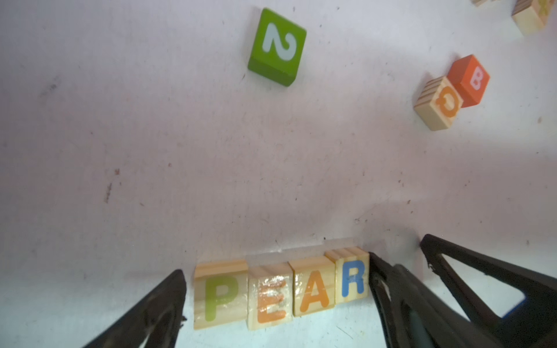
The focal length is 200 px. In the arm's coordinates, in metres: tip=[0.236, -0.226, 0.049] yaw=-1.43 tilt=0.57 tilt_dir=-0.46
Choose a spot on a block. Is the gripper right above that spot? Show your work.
Block: pixel (219, 278)
Spot straight below the gripper: (260, 251)
Error right in the picture ~ -0.027 m
Error up in the picture ~ -0.006 m
Picture right, in the arm's axes = (cos(yaw), sin(yaw)) = (cos(-1.43), sin(-1.43)) = (0.140, -0.990)
Picture up, in the arm's axes = (-sin(yaw), cos(yaw)) = (0.990, 0.140)
Move = error right * picture right + error up * picture up = -0.027 * (0.140, -0.990) + (-0.006) * (0.990, 0.140) = (-0.010, 0.026) m
Goal = tip + move = (0.236, -0.226) + (-0.010, 0.026) = (0.226, -0.200) m
Distance to move = sqrt((-0.010)**2 + 0.026**2) = 0.028 m
Lined up (within 0.02 m)? 0.028 >= 0.02, so no
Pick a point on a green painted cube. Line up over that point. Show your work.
Green painted cube: pixel (275, 58)
Spot straight below the gripper: (260, 251)
Error right in the picture ~ 0.005 m
Error up in the picture ~ 0.112 m
Picture right, in the arm's axes = (cos(yaw), sin(yaw)) = (cos(-1.43), sin(-1.43)) = (0.140, -0.990)
Picture up, in the arm's axes = (-sin(yaw), cos(yaw)) = (0.990, 0.140)
Move = error right * picture right + error up * picture up = 0.005 * (0.140, -0.990) + 0.112 * (0.990, 0.140) = (0.112, 0.011) m
Goal = tip + move = (0.236, -0.226) + (0.112, 0.011) = (0.348, -0.215) m
Distance to move = sqrt(0.112**2 + 0.011**2) = 0.113 m
Lined up before moving (within 0.02 m)? 0.113 >= 0.02, so no
